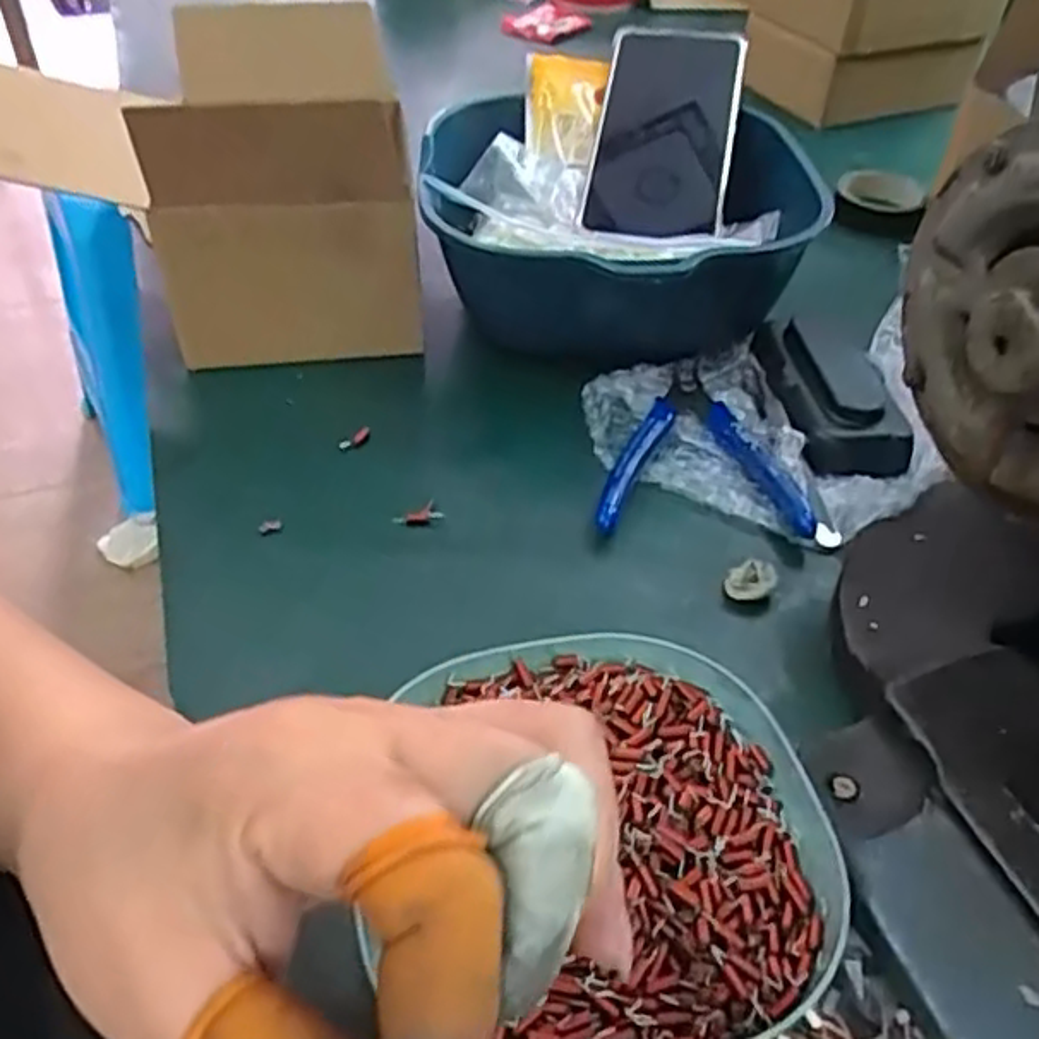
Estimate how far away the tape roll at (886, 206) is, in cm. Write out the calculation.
Opposite edges: (835, 205), (925, 205)
Real size parallel to the image plane ≈ 5.7 cm
Apparent size = 925 − 835 = 90 px
Focal length ≈ 960 px
Distance from the camera = focal length × real size ÷ apparent size = 960 × 5.7 ÷ 90 = 60.8 cm
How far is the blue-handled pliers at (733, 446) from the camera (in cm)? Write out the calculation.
Opposite edges: (597, 536), (841, 536)
Real size parallel to the image plane ≈ 11.0 cm
Apparent size = 841 − 597 = 244 px
Distance from the camera = focal length × real size ÷ apparent size = 960 × 11.0 ÷ 244 = 43.3 cm
